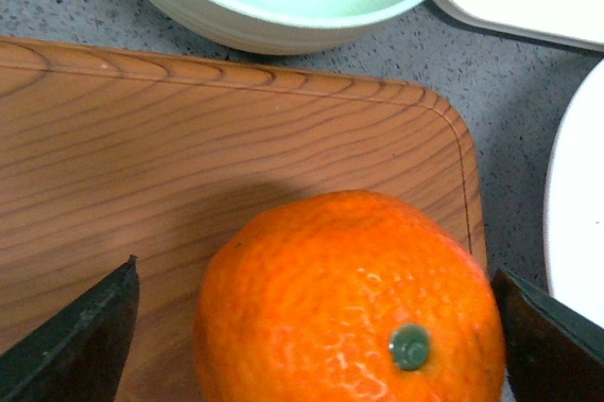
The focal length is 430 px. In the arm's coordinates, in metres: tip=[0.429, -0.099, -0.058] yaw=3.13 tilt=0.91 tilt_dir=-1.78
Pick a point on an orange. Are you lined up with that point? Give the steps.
Orange: pixel (344, 325)
Spot straight below the gripper: (313, 280)
Offset right in the picture: about -0.002 m
Offset up in the picture: about -0.013 m
Picture right, in the arm's axes = (cos(yaw), sin(yaw)) = (cos(3.13), sin(3.13)) = (-1.000, 0.012)
Picture up, in the arm's axes = (-sin(yaw), cos(yaw)) = (-0.012, -1.000)
Move = offset right * picture right + offset up * picture up = -0.002 * (-1.000, 0.012) + (-0.013) * (-0.012, -1.000) = (0.002, 0.013) m
Target = tip + move = (0.429, -0.099) + (0.002, 0.013) = (0.431, -0.086) m
Length of the move = sqrt(0.002^2 + 0.013^2) = 0.013 m
Lined up (within 0.02 m)? 0.013 < 0.02, so yes
